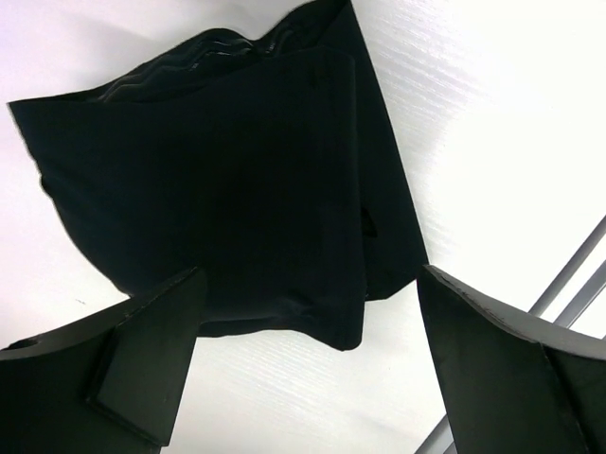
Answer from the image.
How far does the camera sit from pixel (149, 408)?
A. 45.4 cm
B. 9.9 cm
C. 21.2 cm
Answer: B.
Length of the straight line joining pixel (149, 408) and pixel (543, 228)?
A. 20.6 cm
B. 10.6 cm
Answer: A.
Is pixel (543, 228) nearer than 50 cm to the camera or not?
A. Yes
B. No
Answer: A.
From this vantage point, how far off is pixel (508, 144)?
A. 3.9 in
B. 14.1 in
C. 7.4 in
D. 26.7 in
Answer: C.
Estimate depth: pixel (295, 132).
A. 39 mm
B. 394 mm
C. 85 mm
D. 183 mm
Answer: D.
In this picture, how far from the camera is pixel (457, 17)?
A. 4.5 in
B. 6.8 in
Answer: B.
